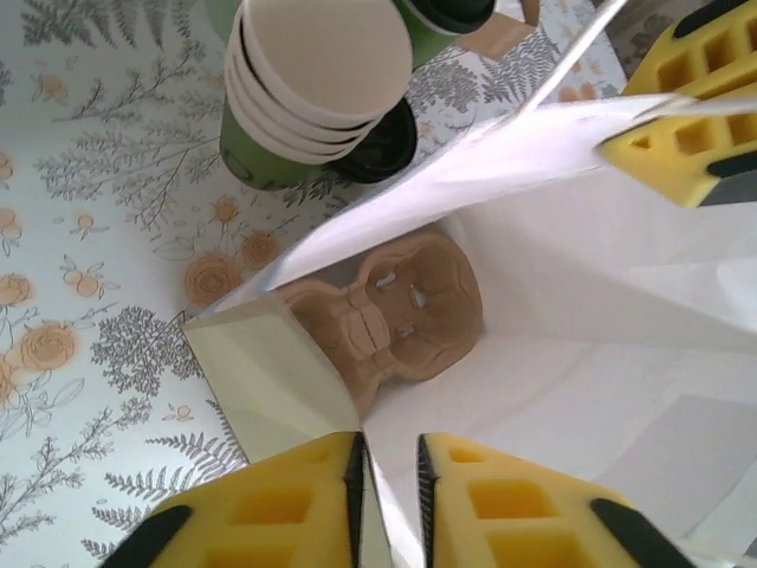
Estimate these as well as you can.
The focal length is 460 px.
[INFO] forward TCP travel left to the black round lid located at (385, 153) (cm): 33.5
